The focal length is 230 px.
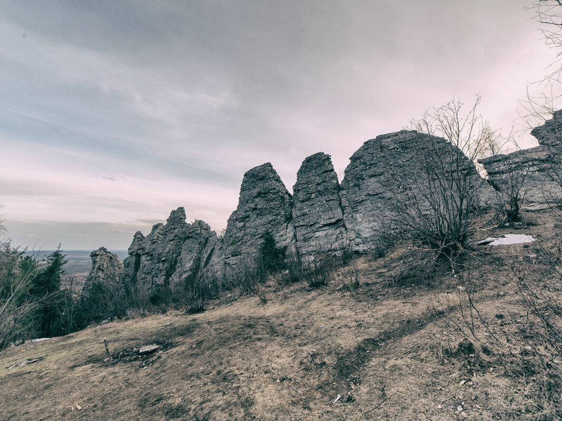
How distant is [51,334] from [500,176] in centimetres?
2857

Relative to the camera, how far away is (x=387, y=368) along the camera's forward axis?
256 centimetres

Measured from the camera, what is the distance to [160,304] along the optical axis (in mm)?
11763

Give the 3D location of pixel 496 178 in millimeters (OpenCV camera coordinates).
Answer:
(9901, -1455, 10303)

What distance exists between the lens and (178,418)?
2.33 metres

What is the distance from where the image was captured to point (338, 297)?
566 cm

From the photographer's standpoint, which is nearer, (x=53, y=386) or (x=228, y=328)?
(x=53, y=386)

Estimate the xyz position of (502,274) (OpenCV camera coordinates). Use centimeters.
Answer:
(429, 124, 433)

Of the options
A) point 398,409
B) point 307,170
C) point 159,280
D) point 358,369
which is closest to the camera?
point 398,409

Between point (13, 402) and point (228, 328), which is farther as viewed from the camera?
point (228, 328)

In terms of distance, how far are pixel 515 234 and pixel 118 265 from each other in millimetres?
29183

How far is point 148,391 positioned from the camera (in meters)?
2.94

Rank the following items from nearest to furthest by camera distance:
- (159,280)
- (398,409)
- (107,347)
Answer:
(398,409)
(107,347)
(159,280)

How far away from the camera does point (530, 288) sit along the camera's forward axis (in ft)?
11.3

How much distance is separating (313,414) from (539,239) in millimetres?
7058

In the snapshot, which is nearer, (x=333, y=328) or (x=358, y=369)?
(x=358, y=369)

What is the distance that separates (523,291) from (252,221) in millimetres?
13488

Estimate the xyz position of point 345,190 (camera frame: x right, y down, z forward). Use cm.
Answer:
(385, -119, 1362)

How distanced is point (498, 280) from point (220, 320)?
5946mm

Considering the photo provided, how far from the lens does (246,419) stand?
2.18 meters

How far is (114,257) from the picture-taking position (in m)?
24.6

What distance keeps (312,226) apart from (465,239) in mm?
8426

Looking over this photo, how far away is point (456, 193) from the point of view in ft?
31.1
